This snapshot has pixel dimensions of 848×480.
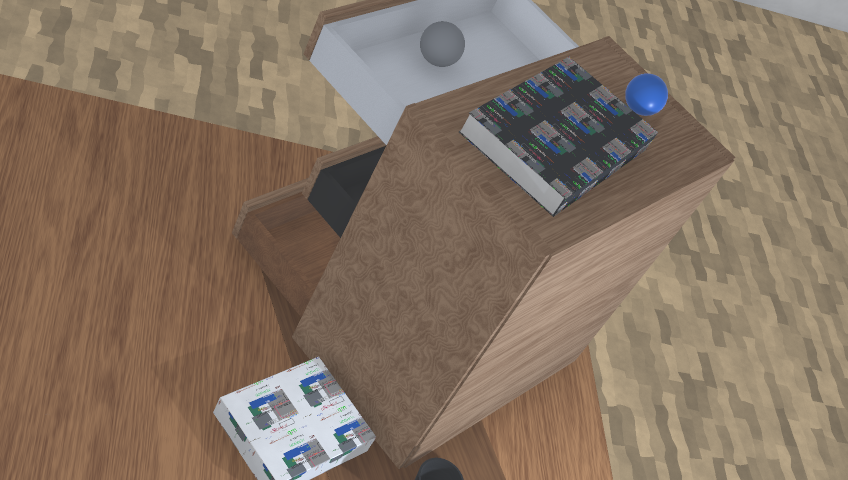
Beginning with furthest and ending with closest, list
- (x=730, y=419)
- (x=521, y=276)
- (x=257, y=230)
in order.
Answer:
(x=730, y=419) > (x=257, y=230) > (x=521, y=276)

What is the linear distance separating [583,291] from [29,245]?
79.2 centimetres

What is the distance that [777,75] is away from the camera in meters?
4.62

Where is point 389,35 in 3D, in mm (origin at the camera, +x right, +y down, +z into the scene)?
(-48, -285, 1657)

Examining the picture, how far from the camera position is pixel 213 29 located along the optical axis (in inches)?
139.88

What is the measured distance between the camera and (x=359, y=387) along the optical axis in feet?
5.56

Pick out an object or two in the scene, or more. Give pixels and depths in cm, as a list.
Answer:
- box (294, 423): 162.7 cm

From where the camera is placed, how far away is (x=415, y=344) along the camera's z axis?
5.166 ft

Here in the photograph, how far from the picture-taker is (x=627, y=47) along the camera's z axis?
4.35 meters

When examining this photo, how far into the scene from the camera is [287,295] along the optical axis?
5.877 feet

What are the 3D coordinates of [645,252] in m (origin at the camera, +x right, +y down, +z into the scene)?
(0.315, 0.018, 1.689)

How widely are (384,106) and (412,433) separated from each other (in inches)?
18.06

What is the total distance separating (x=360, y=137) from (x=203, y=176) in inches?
62.37

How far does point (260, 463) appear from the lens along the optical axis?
1.58 meters

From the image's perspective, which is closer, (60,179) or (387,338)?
(387,338)

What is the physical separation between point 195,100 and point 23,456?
6.406 ft

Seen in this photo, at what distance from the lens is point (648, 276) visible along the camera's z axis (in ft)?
11.67

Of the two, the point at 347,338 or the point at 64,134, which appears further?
the point at 64,134
